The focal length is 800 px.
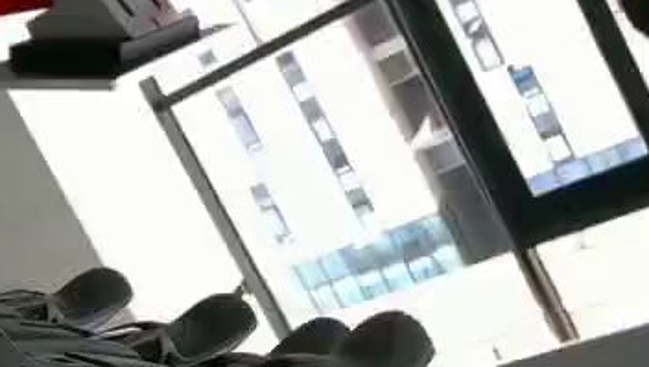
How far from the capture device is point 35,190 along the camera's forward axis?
3.238 metres

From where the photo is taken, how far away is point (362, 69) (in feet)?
12.811

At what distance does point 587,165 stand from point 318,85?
1286 mm

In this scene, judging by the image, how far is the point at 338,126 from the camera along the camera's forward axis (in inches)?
158.05

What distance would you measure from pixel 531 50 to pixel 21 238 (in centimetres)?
232.4

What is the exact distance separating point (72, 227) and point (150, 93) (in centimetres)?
112.4

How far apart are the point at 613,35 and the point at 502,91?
1.589ft

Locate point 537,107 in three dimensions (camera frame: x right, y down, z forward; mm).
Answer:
(891, -328, 3544)

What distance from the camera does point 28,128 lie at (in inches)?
124.80

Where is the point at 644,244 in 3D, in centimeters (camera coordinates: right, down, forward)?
(135.8, 25.5, 367.1)

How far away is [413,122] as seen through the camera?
3.899 meters

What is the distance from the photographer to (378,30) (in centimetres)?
383.0

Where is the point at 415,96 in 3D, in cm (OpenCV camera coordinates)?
(41.7, -41.5, 386.0)

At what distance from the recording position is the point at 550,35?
11.375 ft

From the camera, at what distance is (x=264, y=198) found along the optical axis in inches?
165.98

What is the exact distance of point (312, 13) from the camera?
3918 mm
